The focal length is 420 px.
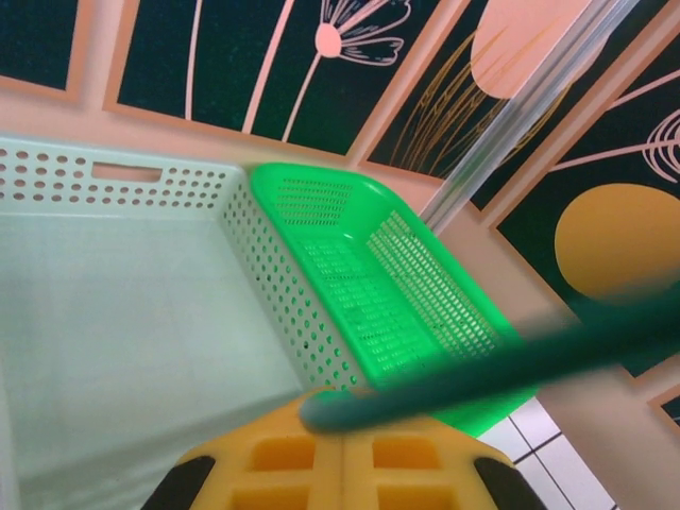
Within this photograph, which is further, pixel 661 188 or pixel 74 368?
pixel 661 188

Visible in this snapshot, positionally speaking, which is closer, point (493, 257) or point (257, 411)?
point (257, 411)

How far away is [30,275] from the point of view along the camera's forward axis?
35.9 centimetres

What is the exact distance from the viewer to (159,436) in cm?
32.2

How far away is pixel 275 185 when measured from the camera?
527mm

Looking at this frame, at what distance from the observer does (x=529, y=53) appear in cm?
63.2

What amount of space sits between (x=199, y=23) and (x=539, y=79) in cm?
53.5

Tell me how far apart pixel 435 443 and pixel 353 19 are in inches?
19.37

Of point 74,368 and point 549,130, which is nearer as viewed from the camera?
point 74,368

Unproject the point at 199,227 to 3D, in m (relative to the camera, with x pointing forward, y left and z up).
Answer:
(0.509, 0.168, 0.036)

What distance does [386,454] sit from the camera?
0.072 metres

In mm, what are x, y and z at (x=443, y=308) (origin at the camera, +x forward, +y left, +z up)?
(574, -144, -70)

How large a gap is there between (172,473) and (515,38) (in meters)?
0.692

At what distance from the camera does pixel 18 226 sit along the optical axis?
0.386 m

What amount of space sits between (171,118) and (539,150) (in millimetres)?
569

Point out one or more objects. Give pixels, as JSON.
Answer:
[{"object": "green cable", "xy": [510, 362]}]

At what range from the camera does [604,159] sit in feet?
2.041

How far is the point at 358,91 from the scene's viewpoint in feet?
1.773
